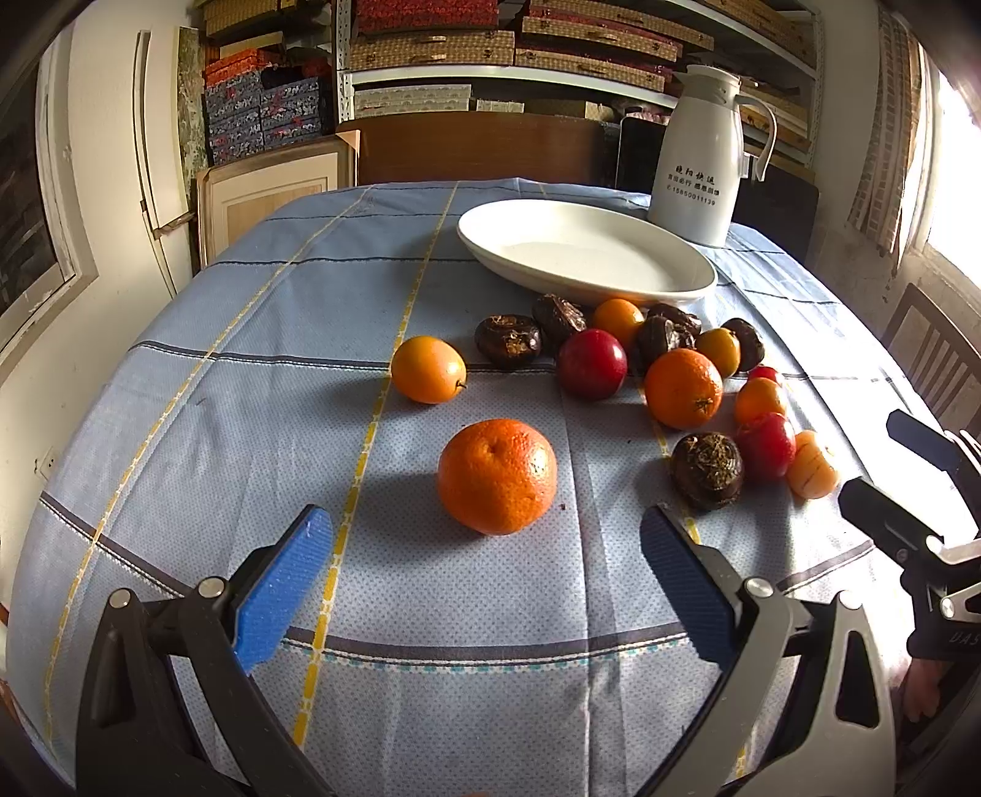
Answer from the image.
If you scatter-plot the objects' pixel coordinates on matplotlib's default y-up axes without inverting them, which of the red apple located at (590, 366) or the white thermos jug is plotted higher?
The red apple.

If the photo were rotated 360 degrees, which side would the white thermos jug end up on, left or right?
Right.

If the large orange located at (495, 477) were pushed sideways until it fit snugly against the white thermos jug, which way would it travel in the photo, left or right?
Right.

